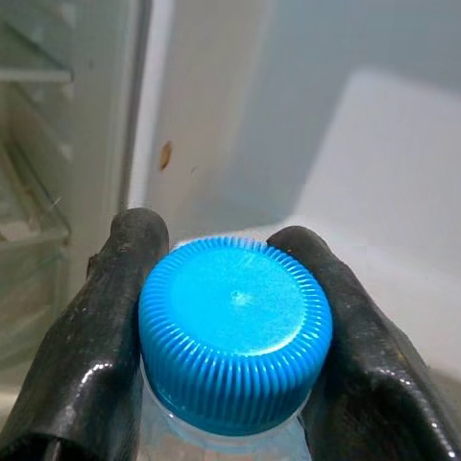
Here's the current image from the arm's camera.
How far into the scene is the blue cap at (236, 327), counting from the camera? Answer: 6.2 centimetres.
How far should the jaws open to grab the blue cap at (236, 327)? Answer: 3.2 centimetres or so.
